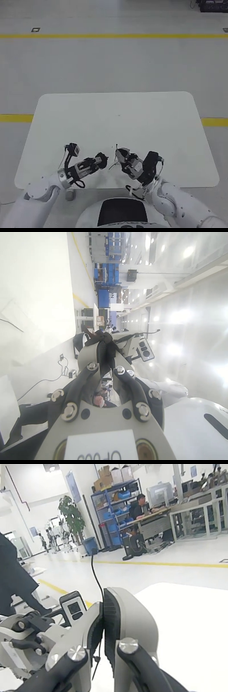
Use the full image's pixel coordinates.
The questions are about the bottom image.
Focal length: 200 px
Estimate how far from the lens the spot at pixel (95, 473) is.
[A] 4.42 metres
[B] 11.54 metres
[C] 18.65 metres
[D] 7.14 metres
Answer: A
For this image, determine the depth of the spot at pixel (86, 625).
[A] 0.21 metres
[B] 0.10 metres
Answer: B
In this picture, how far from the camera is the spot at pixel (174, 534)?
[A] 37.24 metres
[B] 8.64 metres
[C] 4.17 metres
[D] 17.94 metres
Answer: C
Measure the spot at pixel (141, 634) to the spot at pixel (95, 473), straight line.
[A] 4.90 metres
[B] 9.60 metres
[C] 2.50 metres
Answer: A
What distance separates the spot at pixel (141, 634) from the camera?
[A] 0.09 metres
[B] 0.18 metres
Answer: A
